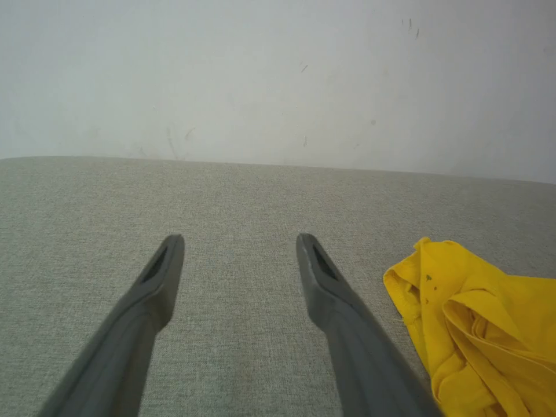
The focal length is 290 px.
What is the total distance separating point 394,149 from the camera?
2.015 feet

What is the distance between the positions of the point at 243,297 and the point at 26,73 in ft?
1.826

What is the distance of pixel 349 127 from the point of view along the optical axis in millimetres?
573

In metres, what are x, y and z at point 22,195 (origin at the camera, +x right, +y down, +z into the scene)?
(-0.292, -0.014, 0.297)

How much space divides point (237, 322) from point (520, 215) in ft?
1.282

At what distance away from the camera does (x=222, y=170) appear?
1.336ft

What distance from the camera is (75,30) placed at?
0.417m

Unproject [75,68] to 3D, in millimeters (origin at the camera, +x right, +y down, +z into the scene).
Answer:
(-346, -241, 449)

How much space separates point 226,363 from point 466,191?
16.13 inches

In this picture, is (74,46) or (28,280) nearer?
(28,280)

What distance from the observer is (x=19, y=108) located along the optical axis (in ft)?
1.556

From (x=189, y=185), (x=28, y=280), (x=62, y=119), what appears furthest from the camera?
(x=62, y=119)

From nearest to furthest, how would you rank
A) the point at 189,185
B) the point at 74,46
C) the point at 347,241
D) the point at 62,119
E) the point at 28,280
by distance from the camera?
1. the point at 28,280
2. the point at 347,241
3. the point at 189,185
4. the point at 74,46
5. the point at 62,119

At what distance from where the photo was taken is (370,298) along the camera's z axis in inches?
9.11

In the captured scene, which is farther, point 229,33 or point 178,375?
point 229,33

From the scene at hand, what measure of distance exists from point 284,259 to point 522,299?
16.7 centimetres

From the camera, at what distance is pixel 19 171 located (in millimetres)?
352

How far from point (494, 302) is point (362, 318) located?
0.154 m

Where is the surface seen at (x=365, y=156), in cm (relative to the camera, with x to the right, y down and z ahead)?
(18.3, -10.9, 61.8)

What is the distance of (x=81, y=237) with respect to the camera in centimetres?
24.6

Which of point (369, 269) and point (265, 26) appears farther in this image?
point (265, 26)

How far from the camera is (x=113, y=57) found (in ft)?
1.467

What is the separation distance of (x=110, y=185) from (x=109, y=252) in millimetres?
132
